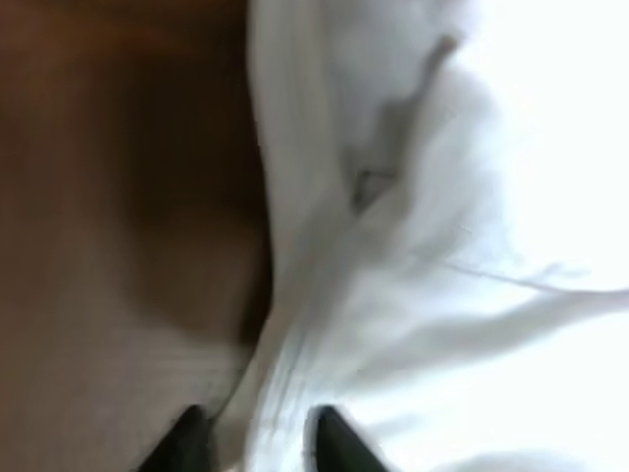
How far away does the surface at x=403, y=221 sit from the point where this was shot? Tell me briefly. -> The camera sees the surface at x=403, y=221 at a depth of 5.4 inches.
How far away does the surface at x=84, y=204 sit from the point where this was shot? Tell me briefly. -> The camera sees the surface at x=84, y=204 at a depth of 5.3 inches.
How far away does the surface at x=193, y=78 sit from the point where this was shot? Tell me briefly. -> The camera sees the surface at x=193, y=78 at a depth of 5.3 inches.
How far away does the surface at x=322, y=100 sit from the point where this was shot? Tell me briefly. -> The camera sees the surface at x=322, y=100 at a depth of 5.3 inches.
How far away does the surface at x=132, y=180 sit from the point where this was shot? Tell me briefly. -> The camera sees the surface at x=132, y=180 at a depth of 5.3 inches.
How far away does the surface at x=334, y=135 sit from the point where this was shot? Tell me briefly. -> The camera sees the surface at x=334, y=135 at a depth of 5.3 inches.
